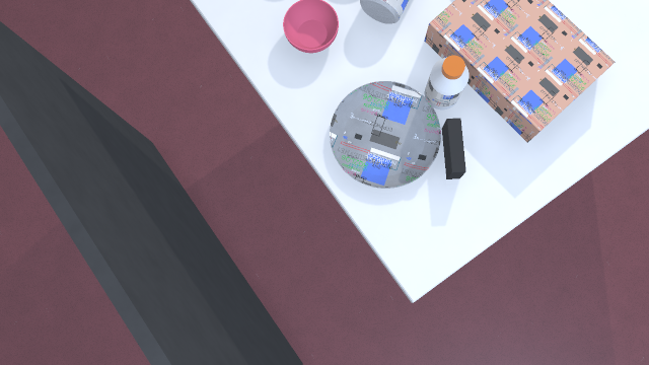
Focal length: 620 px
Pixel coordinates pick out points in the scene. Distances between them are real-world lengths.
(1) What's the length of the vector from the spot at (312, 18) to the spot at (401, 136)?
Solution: Approximately 23 cm
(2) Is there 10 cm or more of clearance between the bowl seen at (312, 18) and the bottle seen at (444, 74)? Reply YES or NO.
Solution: YES
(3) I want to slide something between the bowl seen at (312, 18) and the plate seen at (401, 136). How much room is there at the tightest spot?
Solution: Approximately 8 cm
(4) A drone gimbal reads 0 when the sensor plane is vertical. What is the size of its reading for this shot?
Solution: Approximately 79°
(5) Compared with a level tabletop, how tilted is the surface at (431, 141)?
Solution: Approximately 29°
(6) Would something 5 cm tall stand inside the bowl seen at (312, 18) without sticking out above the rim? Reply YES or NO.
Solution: NO
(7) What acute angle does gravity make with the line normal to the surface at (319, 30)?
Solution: Approximately 1°
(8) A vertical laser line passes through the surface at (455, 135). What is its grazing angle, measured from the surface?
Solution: Approximately 90°
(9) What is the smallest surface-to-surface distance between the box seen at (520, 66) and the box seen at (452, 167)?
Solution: Approximately 6 cm
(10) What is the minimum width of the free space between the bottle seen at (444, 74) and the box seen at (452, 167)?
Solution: Approximately 3 cm
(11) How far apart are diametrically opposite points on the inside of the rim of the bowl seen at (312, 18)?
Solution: Approximately 8 cm
